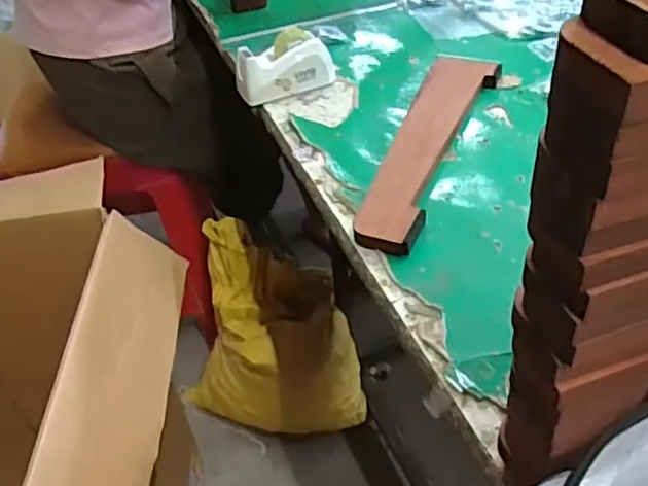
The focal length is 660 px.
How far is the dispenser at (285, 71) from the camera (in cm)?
79.5
